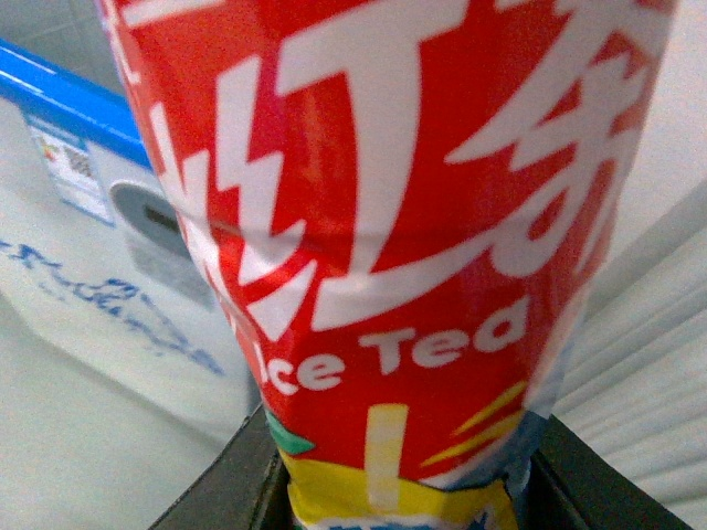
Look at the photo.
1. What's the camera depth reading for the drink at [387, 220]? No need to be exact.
About 5 cm from the camera.
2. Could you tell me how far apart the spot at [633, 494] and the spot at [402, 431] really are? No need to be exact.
My estimate is 3 cm.
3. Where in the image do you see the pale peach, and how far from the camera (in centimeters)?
I'd need a view that shows the pale peach, and this one doesn't.
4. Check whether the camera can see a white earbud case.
No.
